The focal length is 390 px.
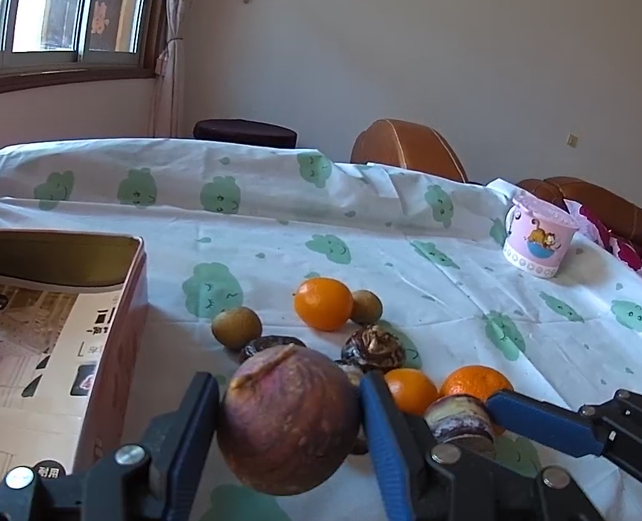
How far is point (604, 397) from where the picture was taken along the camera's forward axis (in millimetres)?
243

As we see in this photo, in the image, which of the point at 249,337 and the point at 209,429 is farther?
the point at 249,337

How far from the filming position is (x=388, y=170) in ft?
1.673

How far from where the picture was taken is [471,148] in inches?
97.92

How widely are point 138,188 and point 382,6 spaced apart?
2424 millimetres

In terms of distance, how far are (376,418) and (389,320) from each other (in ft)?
0.630

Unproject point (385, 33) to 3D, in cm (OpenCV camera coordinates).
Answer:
(44.7, -149.1, 217.8)

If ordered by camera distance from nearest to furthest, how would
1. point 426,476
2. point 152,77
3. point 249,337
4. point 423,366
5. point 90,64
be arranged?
point 426,476
point 249,337
point 423,366
point 90,64
point 152,77

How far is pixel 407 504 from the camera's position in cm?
6.6

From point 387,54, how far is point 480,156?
3.147ft

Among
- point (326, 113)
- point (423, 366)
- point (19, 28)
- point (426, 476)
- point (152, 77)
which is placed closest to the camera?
point (426, 476)

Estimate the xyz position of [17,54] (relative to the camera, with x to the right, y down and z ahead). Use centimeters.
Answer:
(-109.5, -80.4, 93.0)

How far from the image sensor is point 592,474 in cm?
16.8

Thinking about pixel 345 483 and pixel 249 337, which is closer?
pixel 345 483

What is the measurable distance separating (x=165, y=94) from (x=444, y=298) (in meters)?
2.255

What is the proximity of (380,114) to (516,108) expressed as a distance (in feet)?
3.311

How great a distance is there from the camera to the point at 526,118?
2362mm

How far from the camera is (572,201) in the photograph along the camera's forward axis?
85.14 inches

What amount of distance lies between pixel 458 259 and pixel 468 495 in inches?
15.52

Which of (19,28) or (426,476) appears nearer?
(426,476)

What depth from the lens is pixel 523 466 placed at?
0.175 meters

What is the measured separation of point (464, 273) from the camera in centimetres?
39.7

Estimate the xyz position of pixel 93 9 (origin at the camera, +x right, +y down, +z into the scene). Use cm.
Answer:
(-103.1, -122.3, 128.2)
